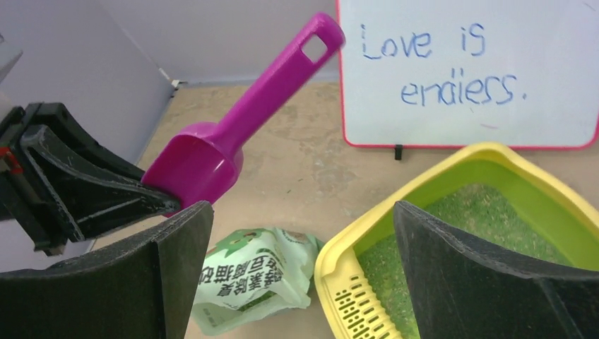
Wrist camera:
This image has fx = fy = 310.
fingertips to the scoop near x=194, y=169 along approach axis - 7.6 cm.
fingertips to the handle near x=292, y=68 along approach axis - 7.5 cm.
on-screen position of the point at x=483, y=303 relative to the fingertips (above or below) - Below.
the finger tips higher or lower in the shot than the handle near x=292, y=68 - Lower.
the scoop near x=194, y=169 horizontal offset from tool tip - 8.8 cm left.
